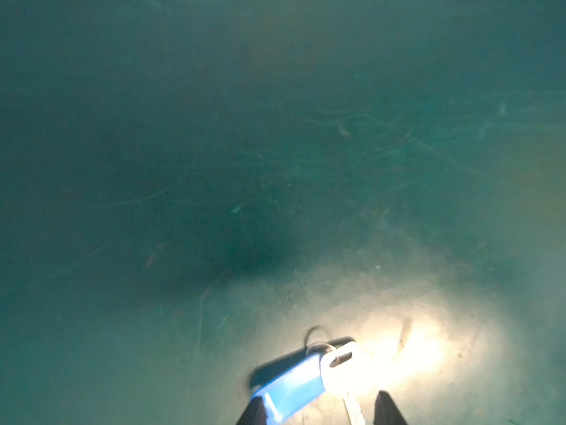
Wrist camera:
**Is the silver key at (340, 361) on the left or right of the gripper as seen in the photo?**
right

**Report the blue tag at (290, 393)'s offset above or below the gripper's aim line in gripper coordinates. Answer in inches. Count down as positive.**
1.9

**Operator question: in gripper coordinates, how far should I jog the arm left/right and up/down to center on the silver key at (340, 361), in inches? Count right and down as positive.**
0.5, 1.5

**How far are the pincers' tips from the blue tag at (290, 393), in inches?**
2.6

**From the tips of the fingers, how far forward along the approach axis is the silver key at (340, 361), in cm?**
5.4

